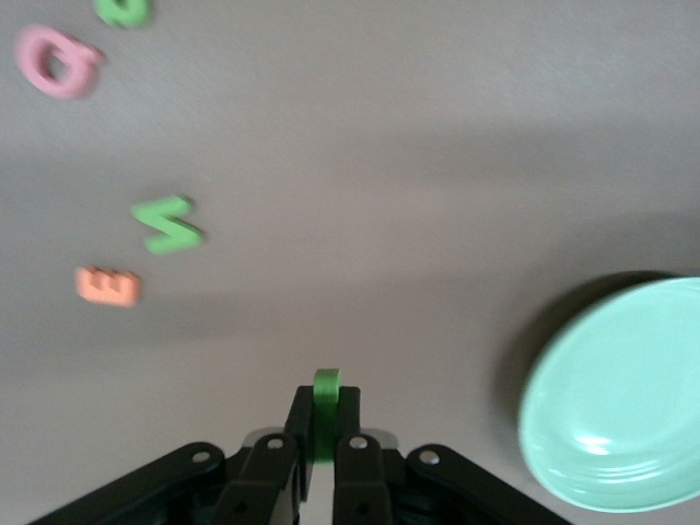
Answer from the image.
i need the depth for the spot at (388, 305)
Measure in cm. Return JSON.
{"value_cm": 29.0}
Q: distance between the spot at (4, 348) and the spot at (388, 305) in cm? Return JSON.
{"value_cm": 26.1}
Is the spot at (160, 403) less than 10 centimetres from the camera? Return JSON.
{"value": false}
camera to the spot at (258, 116) longer than camera to the spot at (470, 424)? Return JSON.
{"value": false}
Can you estimate how far the spot at (470, 424) is from the spot at (160, 403) in cm? Return JSON.
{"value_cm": 23.3}
How far does the spot at (21, 322) lie from the point of view of this shot in cm? Return JSON.
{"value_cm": 27.8}
Tell me: the spot at (113, 95) or the spot at (4, 348), which is nearer the camera? Return JSON.
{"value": "spot at (113, 95)"}
Quick check: how far is the spot at (258, 116) from the spot at (21, 322) in cm? Return JSON.
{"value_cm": 20.9}
